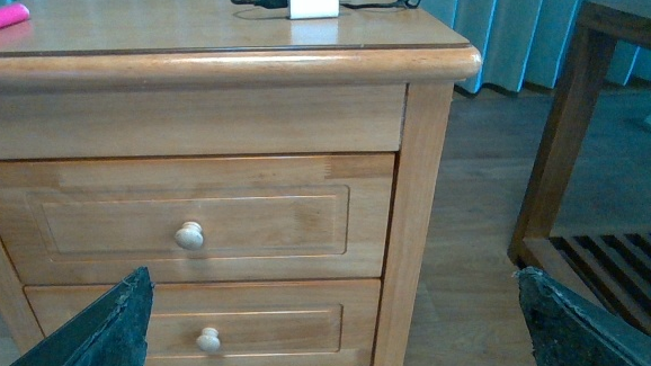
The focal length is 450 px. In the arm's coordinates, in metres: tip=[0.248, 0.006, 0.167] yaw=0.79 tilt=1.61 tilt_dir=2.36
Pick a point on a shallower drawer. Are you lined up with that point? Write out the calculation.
Shallower drawer: pixel (268, 330)
Where the gripper would land if it went straight down: below the image
Offset right in the image: about -0.044 m
Offset up in the image: about 0.290 m
Image right, in the arm's axes = (cos(yaw), sin(yaw)) = (cos(0.79), sin(0.79)) = (0.704, 0.710)
Image up, in the arm's axes = (-sin(yaw), cos(yaw)) = (-0.710, 0.704)
Move = offset right * image right + offset up * image up = -0.044 * (0.704, 0.710) + 0.290 * (-0.710, 0.704) = (-0.237, 0.173) m
Target = tip + move = (0.248, 0.006) + (-0.237, 0.173) = (0.011, 0.179) m
Distance to move = sqrt((-0.237)^2 + 0.173^2) = 0.293 m
Lined up (within 0.02 m)? 0.293 >= 0.02, so no
